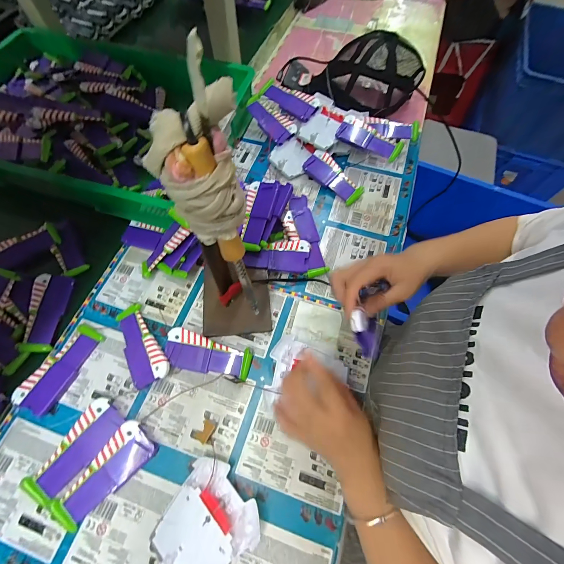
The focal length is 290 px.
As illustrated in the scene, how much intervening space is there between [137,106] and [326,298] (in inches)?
20.59

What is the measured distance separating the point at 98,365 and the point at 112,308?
0.278 ft

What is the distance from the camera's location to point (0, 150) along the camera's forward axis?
0.482 m

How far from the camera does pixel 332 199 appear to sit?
534mm

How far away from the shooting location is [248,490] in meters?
0.349

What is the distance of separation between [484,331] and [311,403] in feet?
0.581

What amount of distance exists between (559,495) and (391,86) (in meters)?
0.766

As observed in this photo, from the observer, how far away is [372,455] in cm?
29.7

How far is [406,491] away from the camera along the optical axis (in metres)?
0.233

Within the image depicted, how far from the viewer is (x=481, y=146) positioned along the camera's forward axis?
1.013 metres

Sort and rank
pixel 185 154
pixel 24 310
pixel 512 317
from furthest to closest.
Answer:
pixel 24 310, pixel 512 317, pixel 185 154

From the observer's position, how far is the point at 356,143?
0.523 meters

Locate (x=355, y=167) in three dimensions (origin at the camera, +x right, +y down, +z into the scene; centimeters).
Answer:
(14.3, -22.3, 56.2)

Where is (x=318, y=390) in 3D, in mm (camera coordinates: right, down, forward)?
(39, 115, 308)

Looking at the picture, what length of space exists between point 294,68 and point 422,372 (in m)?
0.662

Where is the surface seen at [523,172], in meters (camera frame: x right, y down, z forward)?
(1.054, -0.478, 1.262)

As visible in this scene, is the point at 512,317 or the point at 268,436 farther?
the point at 268,436

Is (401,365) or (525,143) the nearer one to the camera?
(401,365)

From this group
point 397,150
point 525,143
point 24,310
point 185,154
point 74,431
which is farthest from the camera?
point 525,143

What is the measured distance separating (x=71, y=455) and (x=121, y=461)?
0.209 feet

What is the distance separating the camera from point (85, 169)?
50.9cm

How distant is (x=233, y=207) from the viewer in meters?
0.223

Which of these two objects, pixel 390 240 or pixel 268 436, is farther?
pixel 390 240
